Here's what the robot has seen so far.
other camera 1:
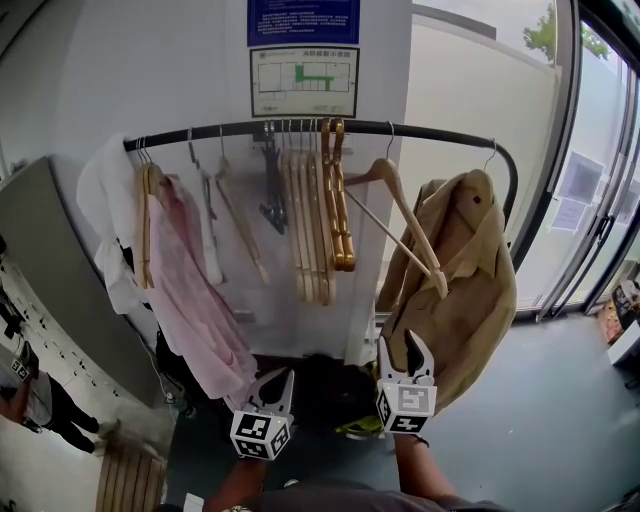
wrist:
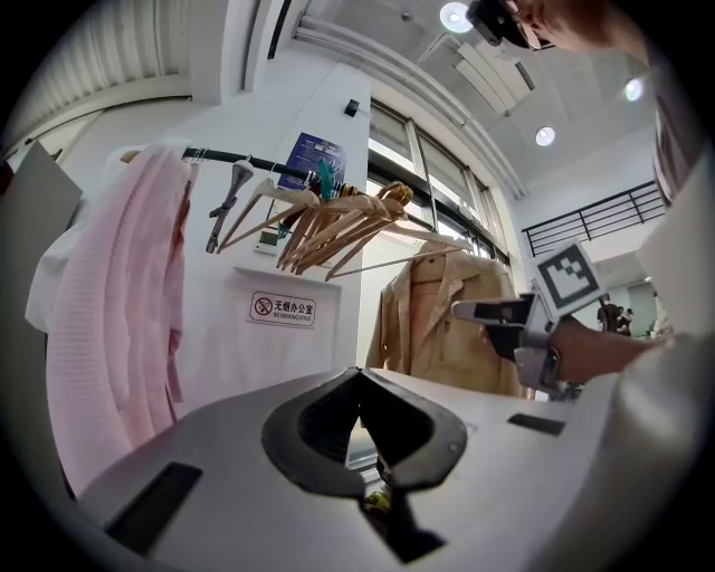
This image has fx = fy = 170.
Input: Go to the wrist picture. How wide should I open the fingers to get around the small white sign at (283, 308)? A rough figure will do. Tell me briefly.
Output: Something like 12 centimeters.
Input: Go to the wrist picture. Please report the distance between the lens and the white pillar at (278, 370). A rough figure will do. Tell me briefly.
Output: Somewhere near 57 centimeters.
